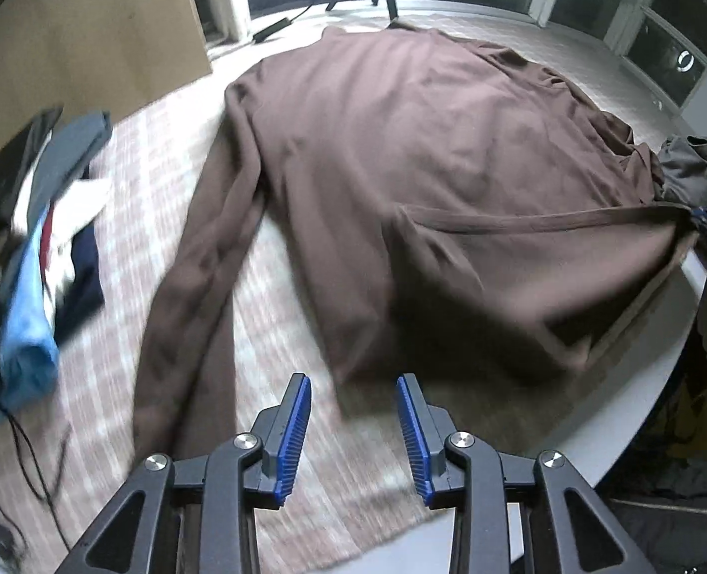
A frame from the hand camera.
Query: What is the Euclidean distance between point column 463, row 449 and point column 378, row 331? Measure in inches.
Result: approx. 4.6 in
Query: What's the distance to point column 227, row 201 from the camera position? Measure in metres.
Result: approx. 0.210 m
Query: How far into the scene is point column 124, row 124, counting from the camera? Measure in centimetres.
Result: approx. 31.0 cm
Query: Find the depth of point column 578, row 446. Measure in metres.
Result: approx. 0.164 m
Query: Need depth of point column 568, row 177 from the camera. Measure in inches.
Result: approx. 10.0 in
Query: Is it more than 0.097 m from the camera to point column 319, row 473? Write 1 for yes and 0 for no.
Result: 1
